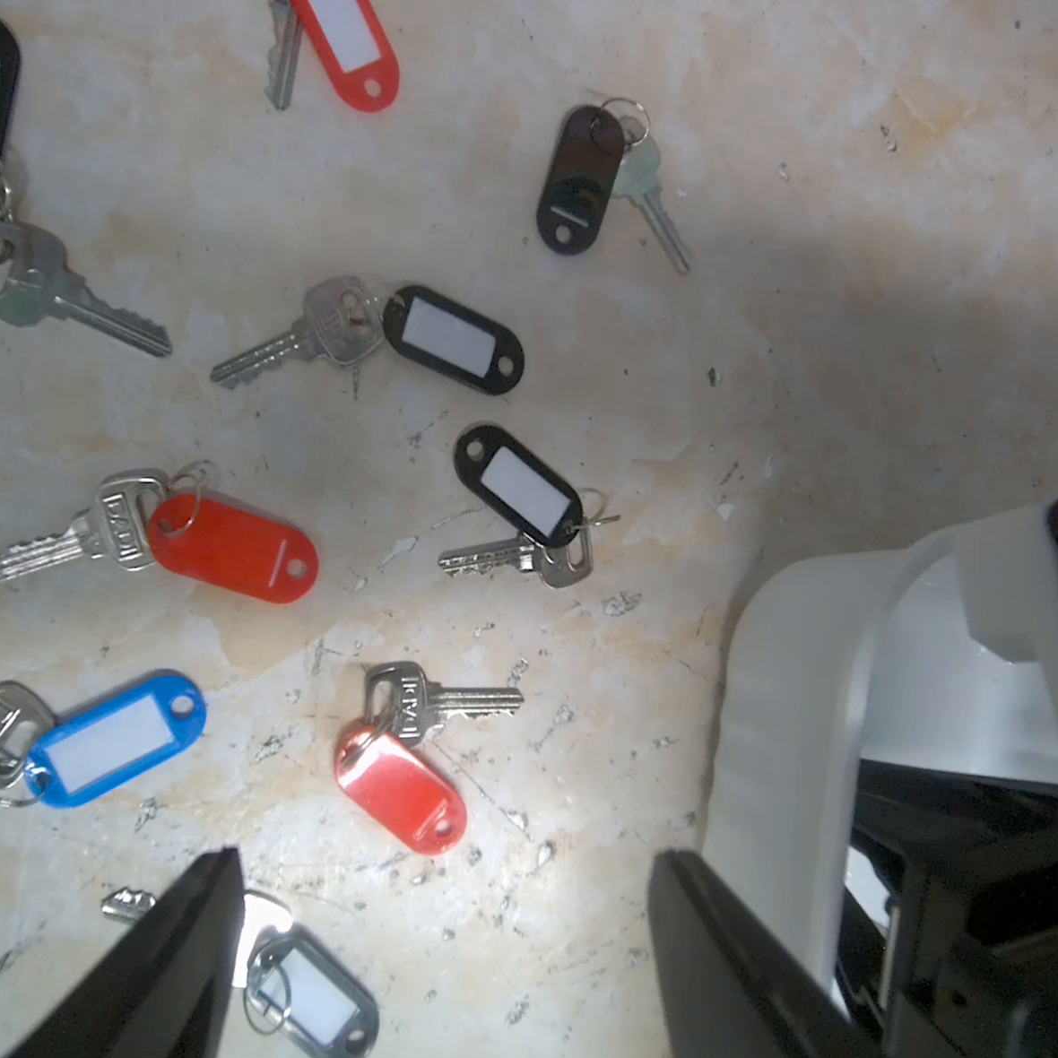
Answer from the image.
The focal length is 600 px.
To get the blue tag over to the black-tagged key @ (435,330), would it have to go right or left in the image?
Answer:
Right.
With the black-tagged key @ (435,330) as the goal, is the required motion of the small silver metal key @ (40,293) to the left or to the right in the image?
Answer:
Right.
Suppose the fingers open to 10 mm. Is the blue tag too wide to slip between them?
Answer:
Yep.
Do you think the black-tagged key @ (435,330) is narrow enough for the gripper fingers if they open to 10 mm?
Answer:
Nope.
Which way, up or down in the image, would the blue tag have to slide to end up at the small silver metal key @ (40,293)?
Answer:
Up.
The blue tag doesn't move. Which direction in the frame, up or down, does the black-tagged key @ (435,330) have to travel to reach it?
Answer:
Down.
